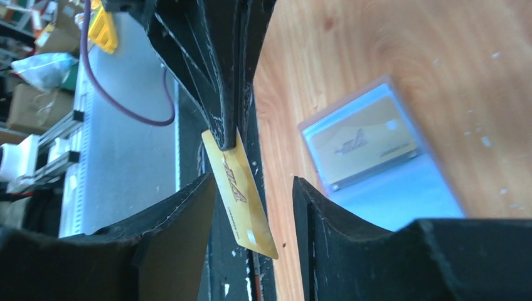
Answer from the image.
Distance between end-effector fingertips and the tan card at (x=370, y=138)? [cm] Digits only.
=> 15
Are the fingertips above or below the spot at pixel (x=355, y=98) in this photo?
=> below
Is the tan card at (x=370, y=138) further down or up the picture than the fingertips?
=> up
